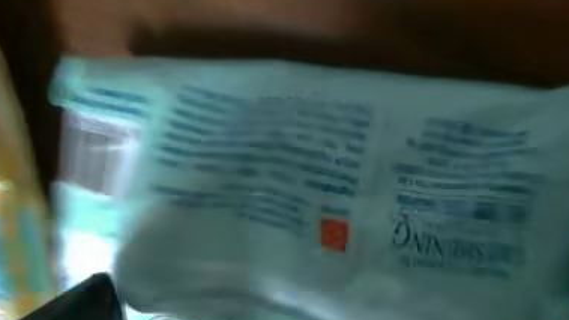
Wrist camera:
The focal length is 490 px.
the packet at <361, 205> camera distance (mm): 85
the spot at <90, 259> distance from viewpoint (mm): 111
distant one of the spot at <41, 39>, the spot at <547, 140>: spot at <41, 39>
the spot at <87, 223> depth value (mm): 110
